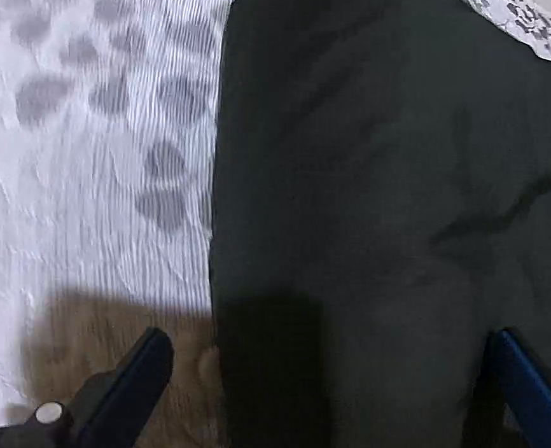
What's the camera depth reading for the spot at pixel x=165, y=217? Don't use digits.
Sixteen centimetres.
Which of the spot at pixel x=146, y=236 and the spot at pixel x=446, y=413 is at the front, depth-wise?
The spot at pixel x=446, y=413.
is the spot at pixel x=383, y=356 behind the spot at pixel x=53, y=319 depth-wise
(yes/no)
No.
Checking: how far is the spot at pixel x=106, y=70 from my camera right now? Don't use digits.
Sixteen centimetres.
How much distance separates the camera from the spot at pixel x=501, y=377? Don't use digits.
Ten centimetres.
